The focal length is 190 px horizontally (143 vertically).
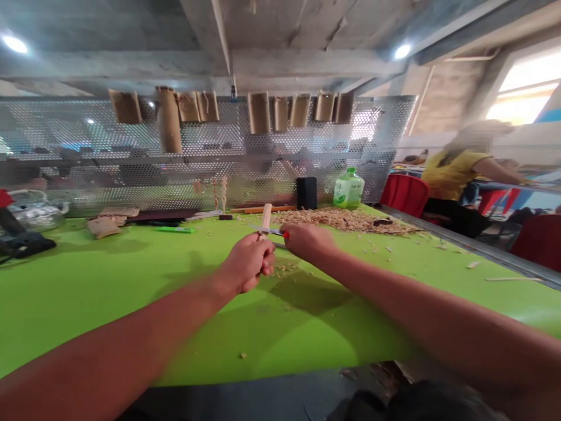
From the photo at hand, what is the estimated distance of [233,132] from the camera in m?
4.205

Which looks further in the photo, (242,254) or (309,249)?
(309,249)

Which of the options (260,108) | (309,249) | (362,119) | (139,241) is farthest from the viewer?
(362,119)

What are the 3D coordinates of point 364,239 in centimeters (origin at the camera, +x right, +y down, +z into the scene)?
(22.2, 10.6, 52.9)

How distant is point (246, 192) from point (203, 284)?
730mm

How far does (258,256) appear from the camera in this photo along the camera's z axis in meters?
0.279

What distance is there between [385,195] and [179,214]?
5.946ft

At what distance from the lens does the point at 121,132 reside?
5.909 meters

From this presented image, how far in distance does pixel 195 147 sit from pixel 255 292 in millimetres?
8049

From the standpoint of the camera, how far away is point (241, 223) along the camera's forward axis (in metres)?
0.635

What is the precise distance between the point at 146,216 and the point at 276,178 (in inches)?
39.97

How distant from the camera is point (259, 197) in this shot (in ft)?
2.916

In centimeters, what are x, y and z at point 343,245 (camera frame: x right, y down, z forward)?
(15.9, 12.0, 49.4)

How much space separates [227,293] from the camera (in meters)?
0.237

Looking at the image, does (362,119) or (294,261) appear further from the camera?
(362,119)

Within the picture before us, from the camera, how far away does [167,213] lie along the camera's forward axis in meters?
0.696

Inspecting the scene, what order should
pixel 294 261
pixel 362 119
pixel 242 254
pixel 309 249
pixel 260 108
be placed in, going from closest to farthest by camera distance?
pixel 242 254 → pixel 309 249 → pixel 294 261 → pixel 260 108 → pixel 362 119

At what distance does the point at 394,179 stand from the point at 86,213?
81.23 inches

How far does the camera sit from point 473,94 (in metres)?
4.748

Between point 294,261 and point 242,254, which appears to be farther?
point 294,261

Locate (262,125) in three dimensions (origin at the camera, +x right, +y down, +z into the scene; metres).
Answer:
(-0.060, -0.368, 0.610)

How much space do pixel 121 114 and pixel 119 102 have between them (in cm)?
3.7

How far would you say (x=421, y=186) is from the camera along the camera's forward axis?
1528mm
